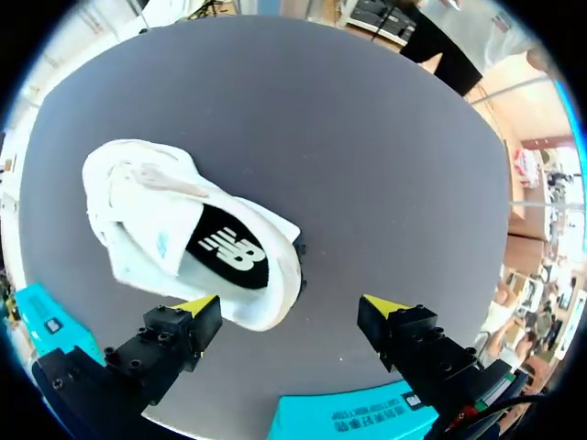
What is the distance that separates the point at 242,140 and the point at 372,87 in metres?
0.21

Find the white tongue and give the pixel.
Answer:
[160,242]

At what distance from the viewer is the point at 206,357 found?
0.21m

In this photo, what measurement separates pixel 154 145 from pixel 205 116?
73 mm

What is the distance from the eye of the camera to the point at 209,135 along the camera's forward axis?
0.642ft

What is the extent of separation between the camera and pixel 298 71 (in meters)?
0.20

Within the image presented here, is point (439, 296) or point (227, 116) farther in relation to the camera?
point (439, 296)

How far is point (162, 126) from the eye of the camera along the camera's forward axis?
185mm

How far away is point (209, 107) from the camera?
7.56 inches

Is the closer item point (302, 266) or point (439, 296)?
point (302, 266)

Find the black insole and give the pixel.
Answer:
(230, 258)

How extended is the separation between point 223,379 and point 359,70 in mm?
526

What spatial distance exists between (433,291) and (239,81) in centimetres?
43.2

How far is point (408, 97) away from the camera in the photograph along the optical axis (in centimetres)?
22.4

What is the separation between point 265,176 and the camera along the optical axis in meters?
0.21

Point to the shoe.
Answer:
[184,238]

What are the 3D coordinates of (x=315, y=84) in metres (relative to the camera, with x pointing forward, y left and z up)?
(0.206, -0.032, 0.184)

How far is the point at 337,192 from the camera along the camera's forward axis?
219 mm

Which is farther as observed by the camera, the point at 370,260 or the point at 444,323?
the point at 444,323

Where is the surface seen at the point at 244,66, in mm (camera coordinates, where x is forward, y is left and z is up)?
(191, 64, 213)
